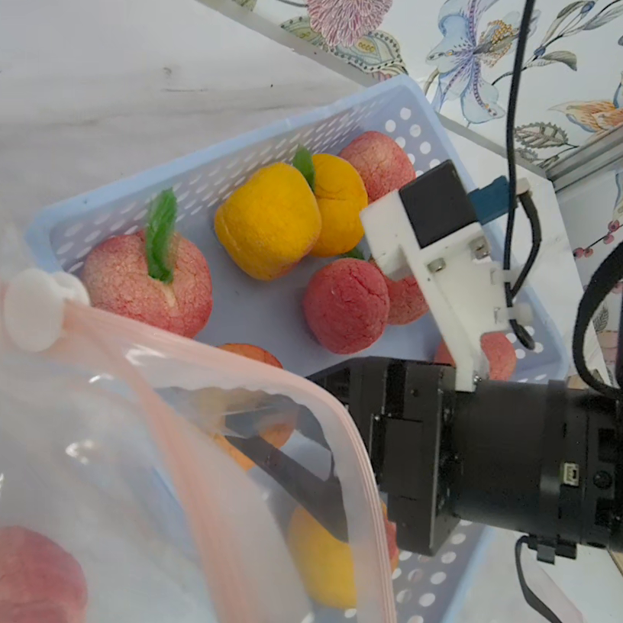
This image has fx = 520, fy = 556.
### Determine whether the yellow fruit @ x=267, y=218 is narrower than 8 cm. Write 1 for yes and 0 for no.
1

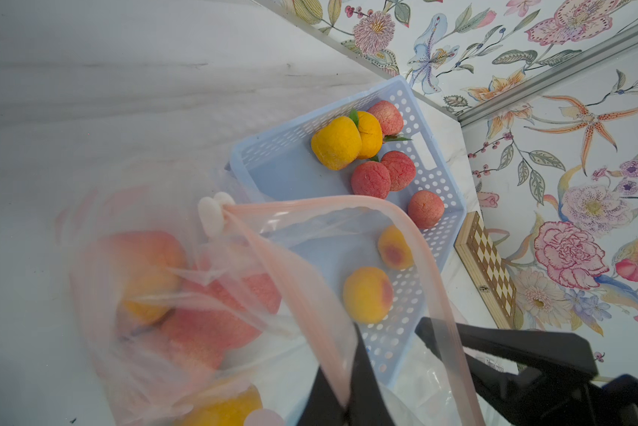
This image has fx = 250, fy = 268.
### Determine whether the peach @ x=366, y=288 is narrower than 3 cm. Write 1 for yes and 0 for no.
0

